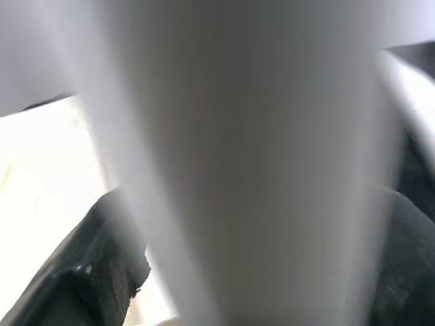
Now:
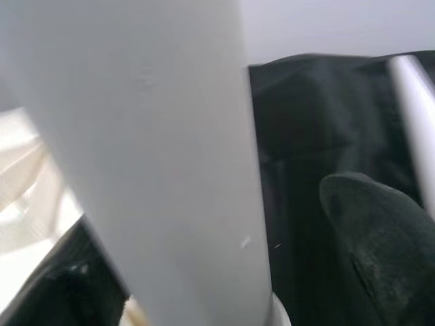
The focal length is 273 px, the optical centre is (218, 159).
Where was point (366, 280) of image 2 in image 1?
on the gripper
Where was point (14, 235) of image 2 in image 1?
out of view
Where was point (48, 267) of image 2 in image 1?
on the gripper
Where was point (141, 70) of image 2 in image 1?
out of view
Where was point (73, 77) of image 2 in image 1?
out of view
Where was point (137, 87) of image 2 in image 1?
out of view
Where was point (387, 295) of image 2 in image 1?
on the gripper
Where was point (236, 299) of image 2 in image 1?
out of view
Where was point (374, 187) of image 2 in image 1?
on the gripper
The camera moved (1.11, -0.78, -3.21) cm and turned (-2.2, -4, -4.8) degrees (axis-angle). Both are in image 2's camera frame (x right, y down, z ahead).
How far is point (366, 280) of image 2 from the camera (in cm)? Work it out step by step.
Match in image 1: it moves with the camera, so can't triangulate
Depth ≈ 6.9 cm
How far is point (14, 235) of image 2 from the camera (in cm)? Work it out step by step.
Match in image 1: out of view, so can't triangulate
Depth ≈ 23.8 cm
